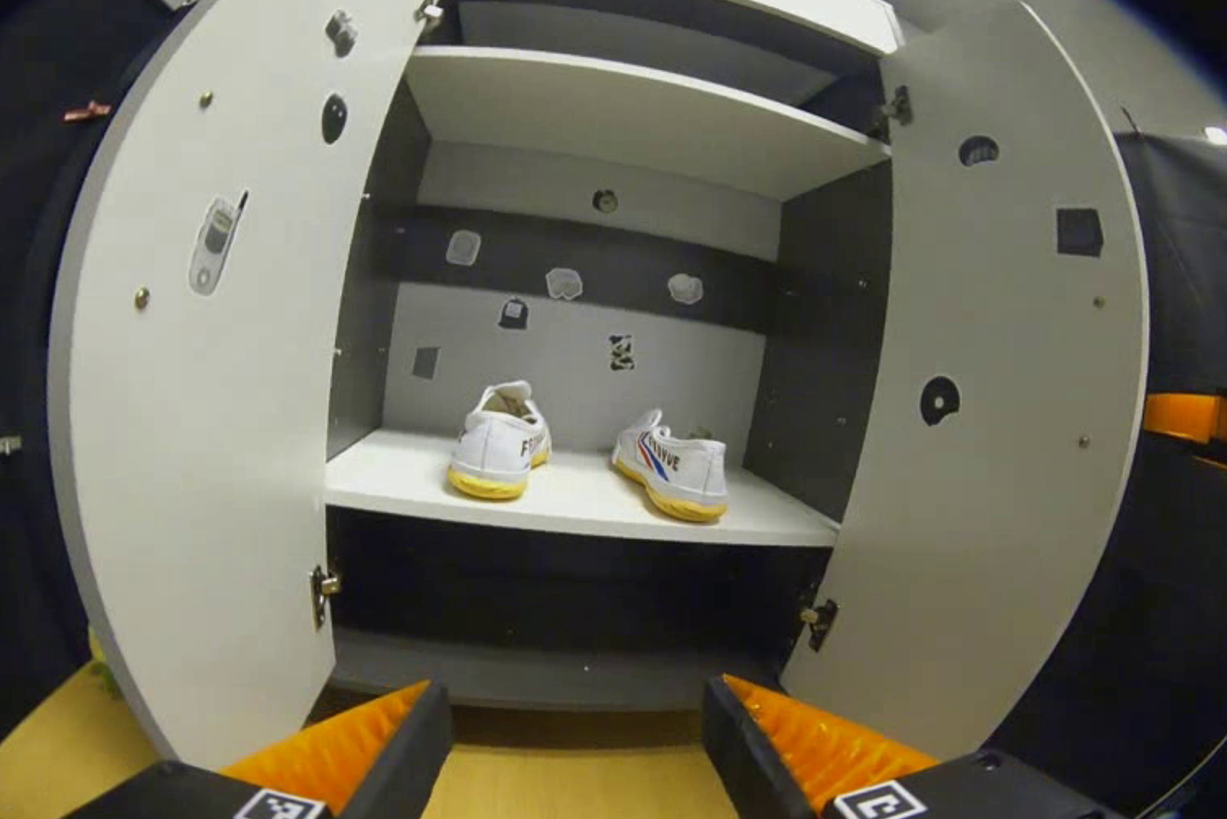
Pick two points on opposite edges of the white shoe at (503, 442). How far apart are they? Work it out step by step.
Physical size ≈ 7.6 cm
Opposite edges: (466, 418), (538, 466)
Size in the image = √((538 − 466)² + (466 − 418)²) = 87 px
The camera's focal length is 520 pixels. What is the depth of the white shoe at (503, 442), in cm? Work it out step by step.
Distance from the camera = focal length × physical size ÷ size in the image = 520 × 7.6 ÷ 87 = 45.4 cm
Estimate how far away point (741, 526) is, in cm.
41.9
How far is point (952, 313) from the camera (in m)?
0.309
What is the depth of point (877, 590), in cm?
35.0
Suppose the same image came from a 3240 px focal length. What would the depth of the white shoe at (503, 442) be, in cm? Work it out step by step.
Distance from the camera = focal length × physical size ÷ size in the image = 3240 × 7.6 ÷ 87 = 283.0 cm
